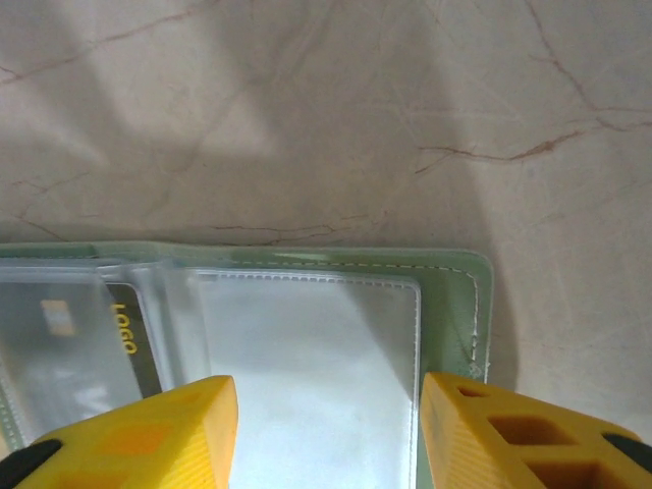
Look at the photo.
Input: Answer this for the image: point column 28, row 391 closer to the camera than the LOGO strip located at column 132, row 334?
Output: no
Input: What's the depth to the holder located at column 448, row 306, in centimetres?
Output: 9.2 cm
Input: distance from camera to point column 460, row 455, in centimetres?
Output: 6.9 cm
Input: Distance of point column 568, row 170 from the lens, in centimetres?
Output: 7.8 cm
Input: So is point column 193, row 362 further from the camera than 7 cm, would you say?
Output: yes
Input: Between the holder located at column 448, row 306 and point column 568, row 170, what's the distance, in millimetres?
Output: 37 mm
